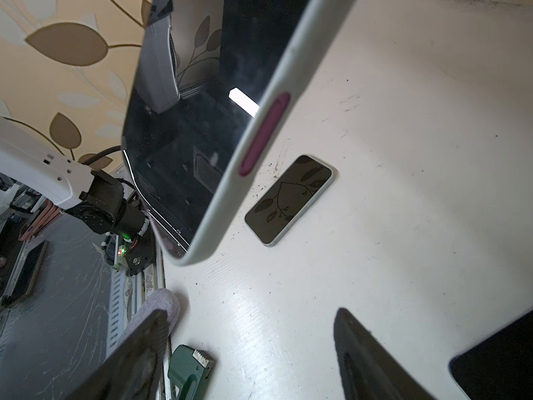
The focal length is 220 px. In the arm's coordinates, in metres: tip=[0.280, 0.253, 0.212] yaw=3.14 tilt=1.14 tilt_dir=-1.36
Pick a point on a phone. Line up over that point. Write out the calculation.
Phone: pixel (306, 179)
Where the gripper would land: (325, 348)
Offset right in the picture ≈ 0.015 m, ignoring height (the point only appears left of the landing spot because of the viewpoint)
Offset up in the picture ≈ 0.210 m
Picture right, in the arm's axes = (cos(yaw), sin(yaw)) = (cos(3.14), sin(3.14)) = (-1.000, 0.002)
Picture up, in the arm's axes = (-sin(yaw), cos(yaw)) = (-0.002, -1.000)
Move = offset right · picture right + offset up · picture up = 0.015 · (-1.000, 0.002) + 0.210 · (-0.002, -1.000) = (-0.015, -0.210) m
Target = tip + move = (0.280, 0.253) + (-0.015, -0.210) = (0.265, 0.043) m
Length of the move = √((-0.015)² + (-0.210)²) = 0.211 m
Already lined up (within 0.02 m)? 0.211 ≥ 0.02, so no
